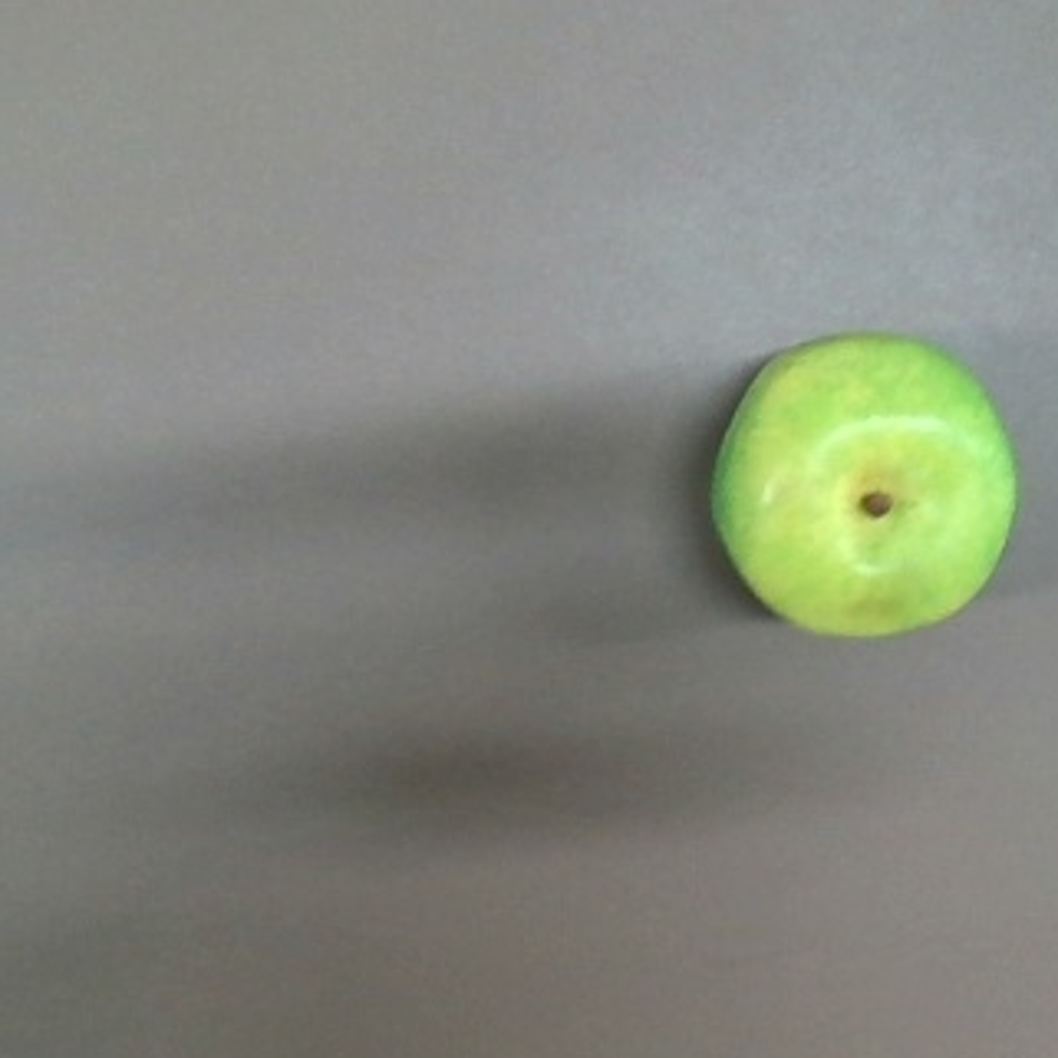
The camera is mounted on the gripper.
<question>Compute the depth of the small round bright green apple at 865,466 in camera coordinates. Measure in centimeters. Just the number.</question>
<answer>31.9</answer>
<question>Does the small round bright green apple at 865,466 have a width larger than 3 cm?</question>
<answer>yes</answer>
